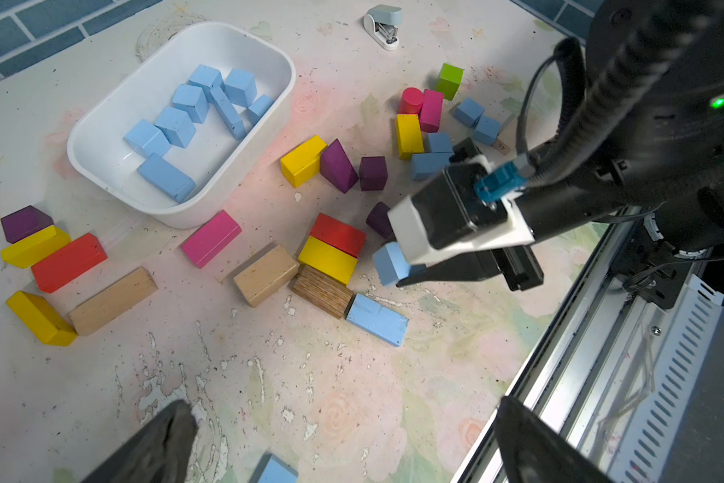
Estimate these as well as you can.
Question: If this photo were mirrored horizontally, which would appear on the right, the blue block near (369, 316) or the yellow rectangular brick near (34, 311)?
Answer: The yellow rectangular brick

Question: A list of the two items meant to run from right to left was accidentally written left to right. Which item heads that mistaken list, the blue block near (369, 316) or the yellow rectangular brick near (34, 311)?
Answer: The yellow rectangular brick

